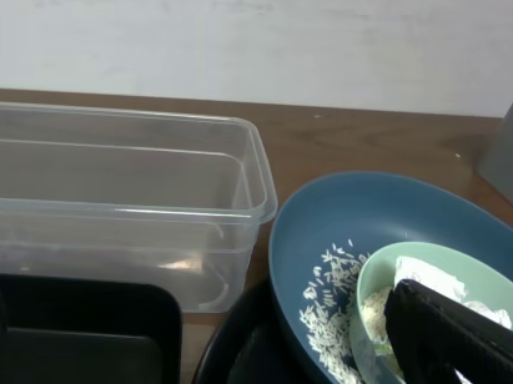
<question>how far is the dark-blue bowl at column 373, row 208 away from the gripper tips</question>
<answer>11.0 in</answer>
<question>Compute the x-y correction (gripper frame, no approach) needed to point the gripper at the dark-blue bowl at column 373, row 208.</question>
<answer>5.7 in right, 4.4 in down</answer>
